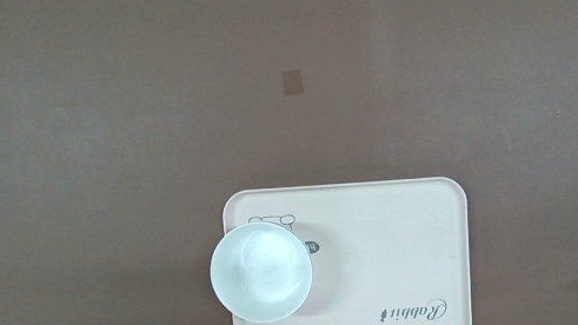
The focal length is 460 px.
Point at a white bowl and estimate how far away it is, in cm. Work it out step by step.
Pixel: (261, 265)
Edges: (211, 272), (311, 272)
Size in the image = 311 - 211 = 100 px
Real size ≈ 11.7 cm
Depth = focal length · real size / size in the image = 460 · 11.7 / 100 = 53.8 cm
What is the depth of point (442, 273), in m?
0.584
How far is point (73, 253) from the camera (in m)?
0.592
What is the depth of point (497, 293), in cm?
58.9
